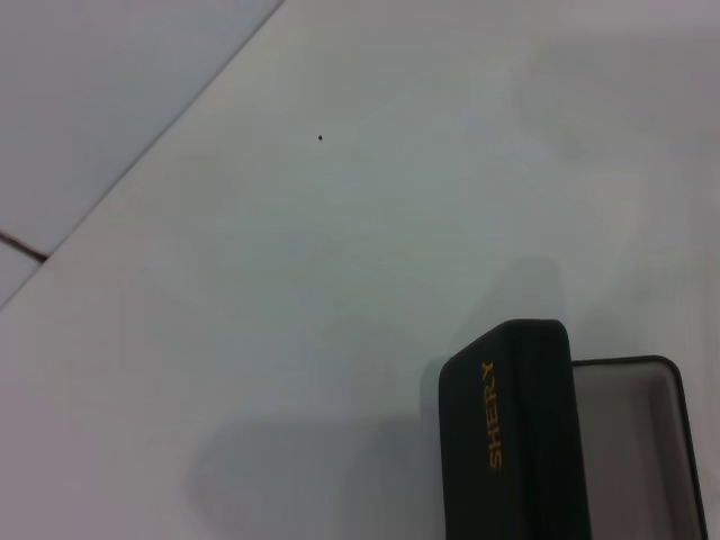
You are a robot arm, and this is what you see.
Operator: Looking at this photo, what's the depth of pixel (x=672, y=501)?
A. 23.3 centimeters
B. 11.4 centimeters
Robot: A
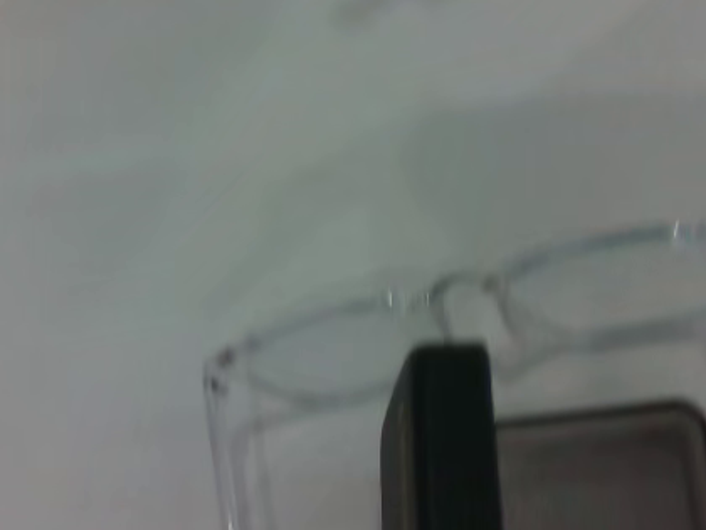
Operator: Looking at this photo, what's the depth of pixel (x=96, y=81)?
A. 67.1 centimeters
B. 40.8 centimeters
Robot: B
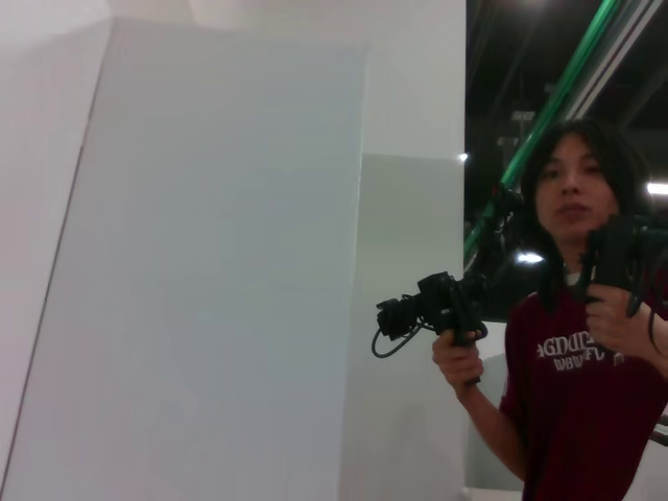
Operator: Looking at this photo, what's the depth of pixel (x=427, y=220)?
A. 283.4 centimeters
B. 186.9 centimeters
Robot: B
